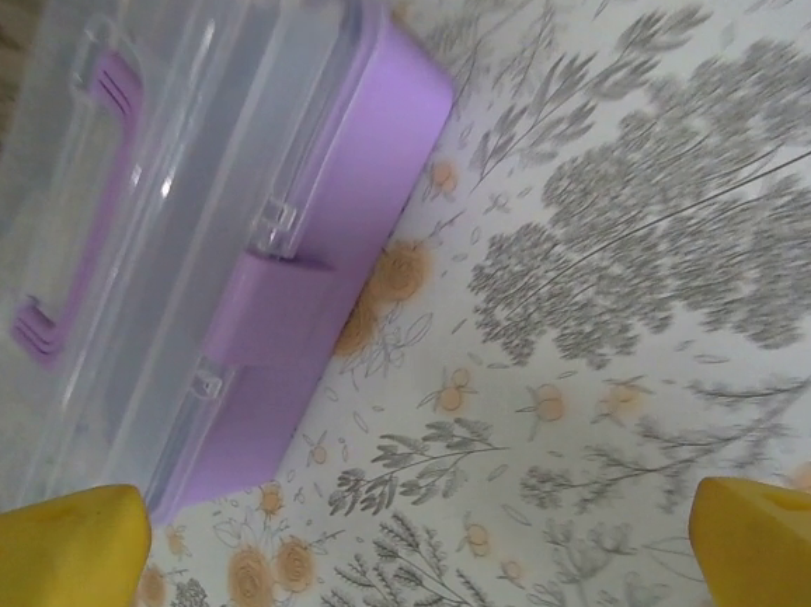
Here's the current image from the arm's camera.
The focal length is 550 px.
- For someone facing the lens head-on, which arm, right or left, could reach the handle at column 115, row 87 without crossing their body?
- right
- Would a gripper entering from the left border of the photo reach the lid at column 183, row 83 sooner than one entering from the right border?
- yes
